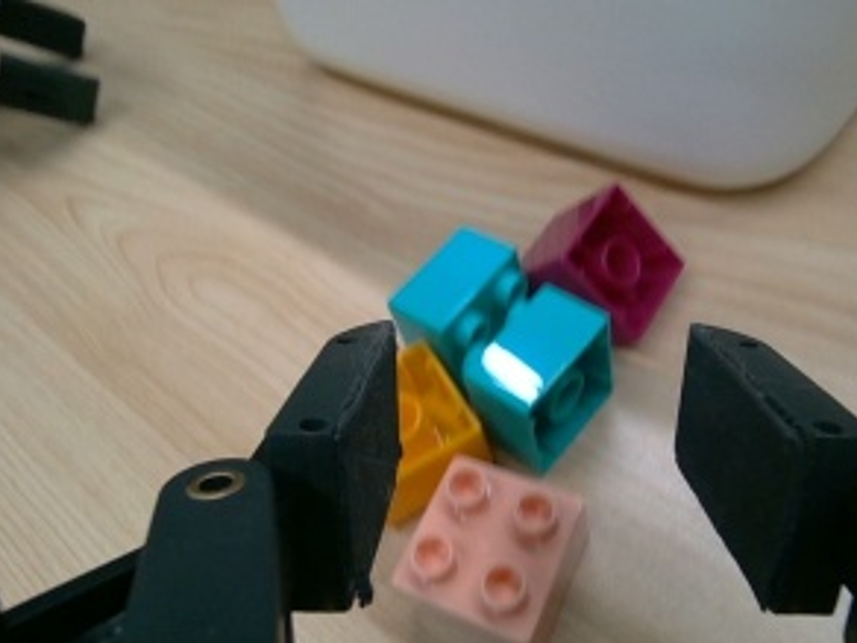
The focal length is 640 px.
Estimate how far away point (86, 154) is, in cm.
29.8
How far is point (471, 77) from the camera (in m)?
0.224
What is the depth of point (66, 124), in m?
0.319
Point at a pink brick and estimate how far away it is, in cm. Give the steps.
Position in the image: (497, 547)
Edges: (465, 620), (536, 482)
Span in the image = sqrt((536 - 465)^2 + (620 - 482)^2) = 155 px
True span: about 3.1 cm
Distance from the camera = focal length * true span / span in the image = 640 * 3.1 / 155 = 12.8 cm
